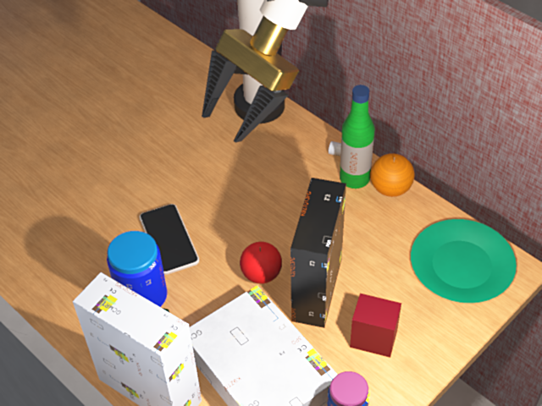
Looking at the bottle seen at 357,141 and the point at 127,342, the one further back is the bottle seen at 357,141.
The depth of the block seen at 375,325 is 1.5 m.
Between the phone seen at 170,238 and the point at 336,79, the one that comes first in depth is the phone seen at 170,238.
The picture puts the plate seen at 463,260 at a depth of 1.6 m.
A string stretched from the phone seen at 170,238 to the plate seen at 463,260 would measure 0.5 m.
